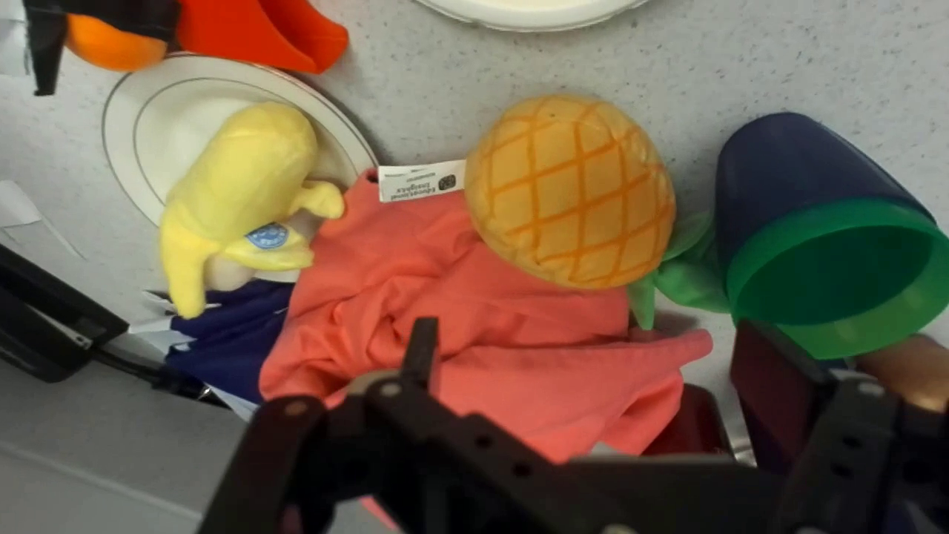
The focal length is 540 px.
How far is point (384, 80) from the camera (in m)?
0.270
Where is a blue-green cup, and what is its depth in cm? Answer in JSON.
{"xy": [805, 171], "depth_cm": 21.7}
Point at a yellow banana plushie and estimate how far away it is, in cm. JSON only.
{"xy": [245, 177], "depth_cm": 24.9}
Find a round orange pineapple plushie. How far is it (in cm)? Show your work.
Position in the image: (570, 193)
Edge pixels: (475, 149), (671, 231)
Apparent size = sqrt((671 - 475)^2 + (231 - 149)^2) = 212 px
True size ≈ 9.4 cm
Distance = focal length * true size / apparent size = 540 * 9.4 / 212 = 23.9 cm
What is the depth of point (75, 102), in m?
0.296
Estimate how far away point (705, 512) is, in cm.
8.4
